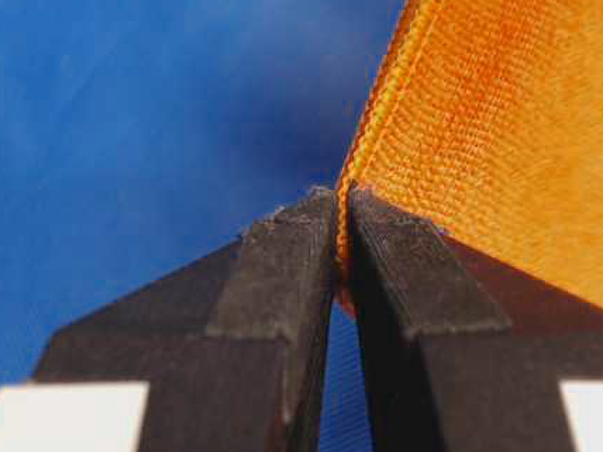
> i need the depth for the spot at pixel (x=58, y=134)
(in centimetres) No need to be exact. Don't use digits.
twenty-four centimetres
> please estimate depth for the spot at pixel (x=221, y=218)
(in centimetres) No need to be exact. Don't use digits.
twenty-three centimetres
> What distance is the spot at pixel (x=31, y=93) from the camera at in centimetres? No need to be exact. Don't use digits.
twenty-four centimetres
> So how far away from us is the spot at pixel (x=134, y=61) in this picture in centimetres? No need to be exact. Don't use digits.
twenty-four centimetres
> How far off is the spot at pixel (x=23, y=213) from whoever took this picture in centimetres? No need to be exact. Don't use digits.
twenty-three centimetres
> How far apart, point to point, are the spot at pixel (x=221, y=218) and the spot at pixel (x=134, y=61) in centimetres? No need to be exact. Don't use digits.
five centimetres
